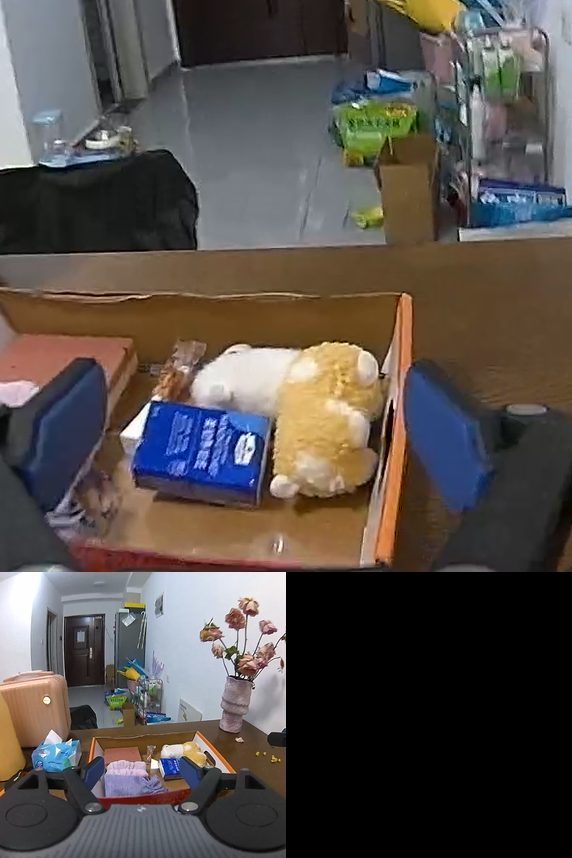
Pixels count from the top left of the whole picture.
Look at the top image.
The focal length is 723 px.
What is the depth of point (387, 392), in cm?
43.2
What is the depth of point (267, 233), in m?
2.503
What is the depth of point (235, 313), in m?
0.494
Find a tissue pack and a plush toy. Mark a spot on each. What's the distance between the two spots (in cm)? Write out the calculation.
Tissue pack: at (203, 450), depth: about 39.8 cm
Plush toy: at (313, 395), depth: about 40.5 cm
Difference across the image: about 7.1 cm
Depth difference = 40.5 - 39.8 = 0.7 cm
Total distance = sqrt(difference across the image^2 + depth difference^2) = sqrt(7.1^2 + 0.7^2) = 7.1 cm
